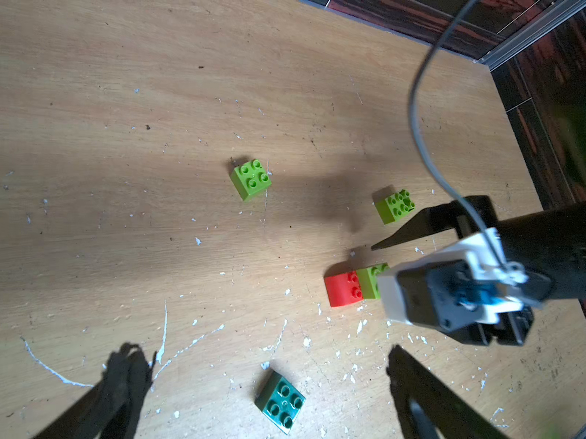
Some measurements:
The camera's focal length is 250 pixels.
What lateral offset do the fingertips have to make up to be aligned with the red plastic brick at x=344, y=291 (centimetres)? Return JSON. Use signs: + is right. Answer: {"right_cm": 9.0}
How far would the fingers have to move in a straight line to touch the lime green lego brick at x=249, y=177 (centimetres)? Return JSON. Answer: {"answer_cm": 19.5}
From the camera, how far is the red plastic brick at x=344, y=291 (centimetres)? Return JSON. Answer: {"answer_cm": 27.5}
